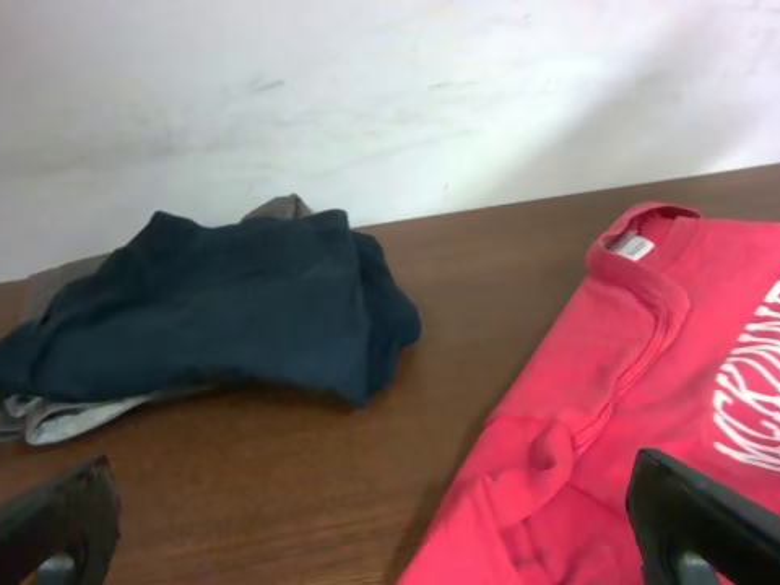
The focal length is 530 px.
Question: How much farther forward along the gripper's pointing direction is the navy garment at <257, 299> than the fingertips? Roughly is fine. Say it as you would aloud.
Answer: twenty-nine centimetres

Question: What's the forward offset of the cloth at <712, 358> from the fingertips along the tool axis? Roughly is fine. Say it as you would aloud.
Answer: twenty-three centimetres

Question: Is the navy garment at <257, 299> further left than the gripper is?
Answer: yes

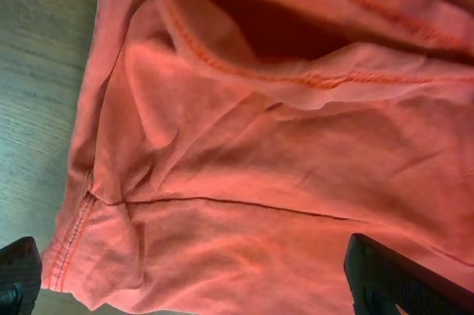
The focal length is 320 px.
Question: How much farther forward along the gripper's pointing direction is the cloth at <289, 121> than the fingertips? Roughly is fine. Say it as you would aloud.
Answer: seven centimetres

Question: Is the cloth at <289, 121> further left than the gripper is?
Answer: no

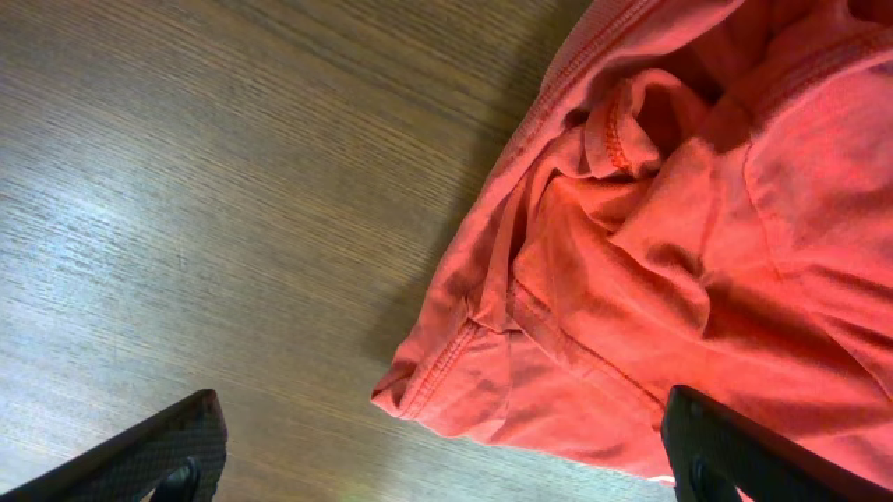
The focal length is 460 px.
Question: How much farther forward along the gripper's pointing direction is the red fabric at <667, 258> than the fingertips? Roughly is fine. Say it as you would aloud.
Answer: ten centimetres

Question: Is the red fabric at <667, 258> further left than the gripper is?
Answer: no

